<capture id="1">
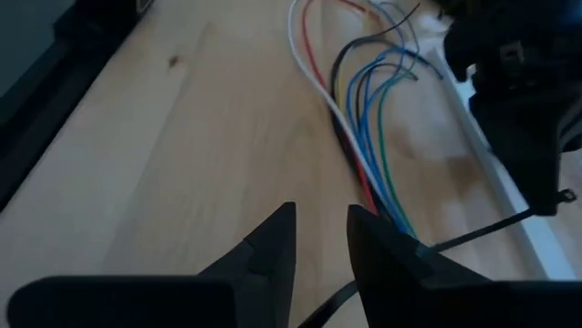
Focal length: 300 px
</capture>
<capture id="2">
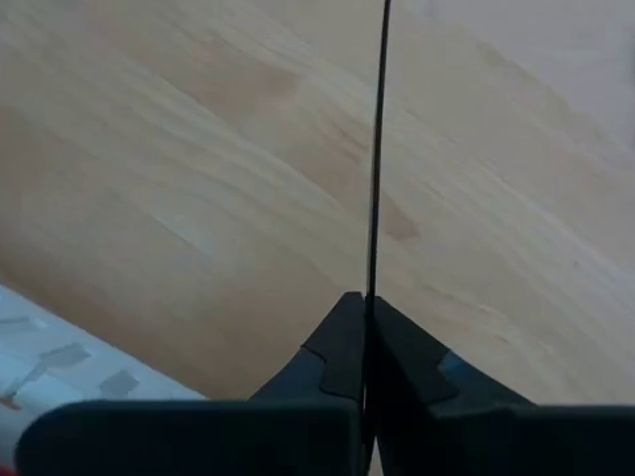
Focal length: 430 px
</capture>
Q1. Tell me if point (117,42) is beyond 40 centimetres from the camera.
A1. no

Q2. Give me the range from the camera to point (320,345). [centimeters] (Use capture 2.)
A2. 7.6

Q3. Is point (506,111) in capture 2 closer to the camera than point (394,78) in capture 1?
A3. yes

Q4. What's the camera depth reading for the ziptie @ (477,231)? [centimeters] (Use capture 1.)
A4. 21.6

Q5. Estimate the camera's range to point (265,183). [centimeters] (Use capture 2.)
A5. 15.9

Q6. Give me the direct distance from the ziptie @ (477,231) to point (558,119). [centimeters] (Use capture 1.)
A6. 8.9

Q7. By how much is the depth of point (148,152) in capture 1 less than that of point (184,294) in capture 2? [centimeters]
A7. 2.6

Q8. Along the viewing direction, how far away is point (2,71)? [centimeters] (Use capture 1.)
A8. 11.4

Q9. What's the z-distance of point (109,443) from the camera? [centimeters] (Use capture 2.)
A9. 3.7

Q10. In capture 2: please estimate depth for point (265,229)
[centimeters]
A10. 15.7

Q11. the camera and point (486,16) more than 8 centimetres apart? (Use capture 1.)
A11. yes

